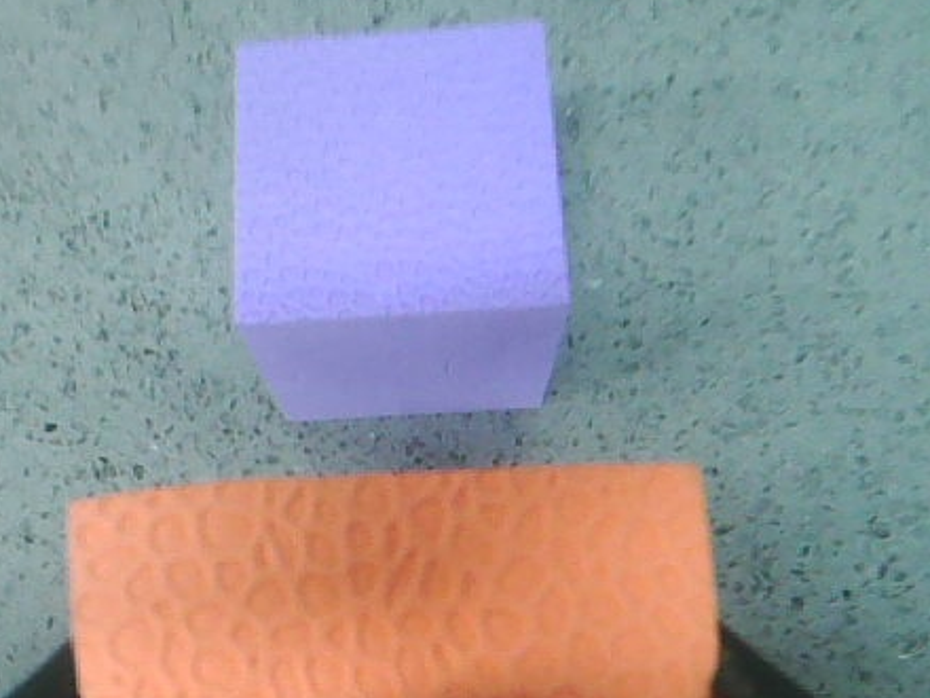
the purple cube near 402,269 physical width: 59 millimeters
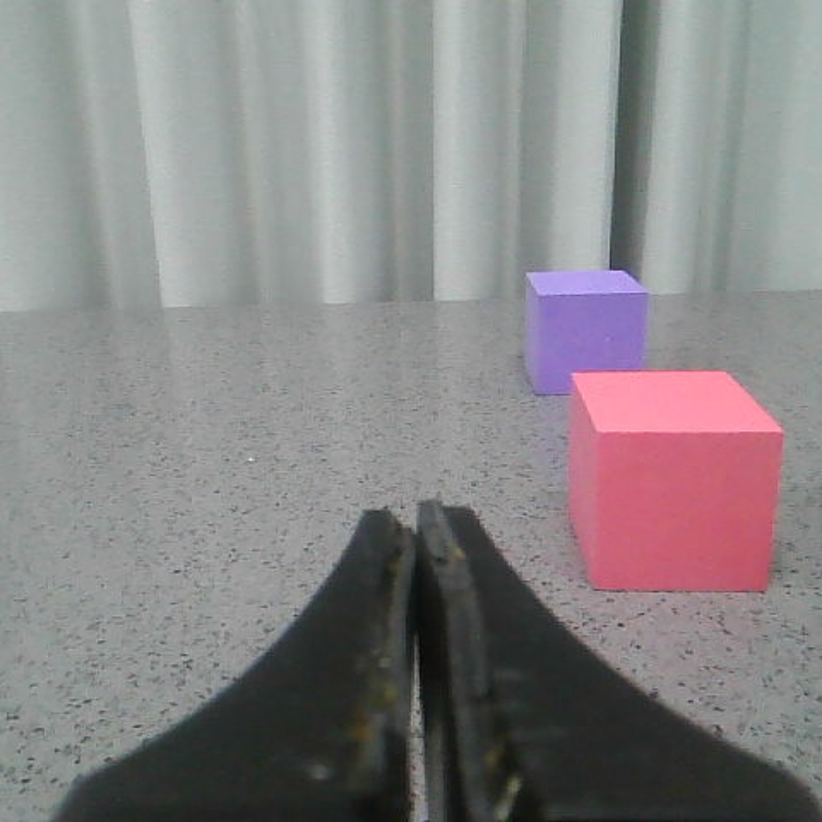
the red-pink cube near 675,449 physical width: 78 millimeters
